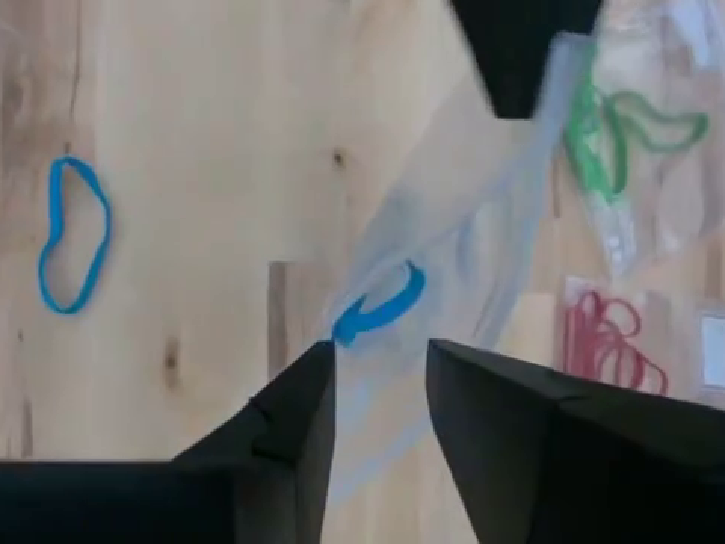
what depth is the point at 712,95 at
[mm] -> 346 millimetres
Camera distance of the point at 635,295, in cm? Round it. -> 33 centimetres
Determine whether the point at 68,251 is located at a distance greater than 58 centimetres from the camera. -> Nope
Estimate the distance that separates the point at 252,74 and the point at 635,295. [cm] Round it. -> 27 centimetres
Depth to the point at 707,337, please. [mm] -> 340 millimetres
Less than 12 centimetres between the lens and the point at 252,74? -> Nope
